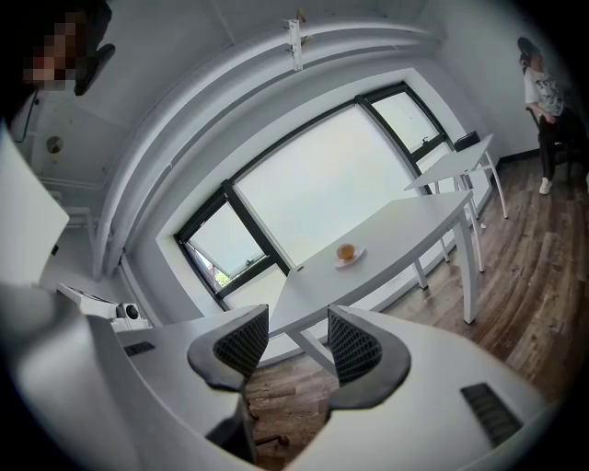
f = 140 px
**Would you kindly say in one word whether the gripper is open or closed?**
Open

**Work out whether the spot at pixel (186, 295) or the plate at (358, 253) is the more distant one.**
the spot at pixel (186, 295)

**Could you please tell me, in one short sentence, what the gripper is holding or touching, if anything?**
The gripper does not appear to be holding or touching anything.

**Please tell me the depth of the spot at pixel (284, 142) as seen from the camera. Round it.**
118 centimetres

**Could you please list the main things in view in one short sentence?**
There are white tables, a small plate with an orange-brown item on it, black-framed windows, ceiling pipes, a wood-look floor, a seated person and the gripper.

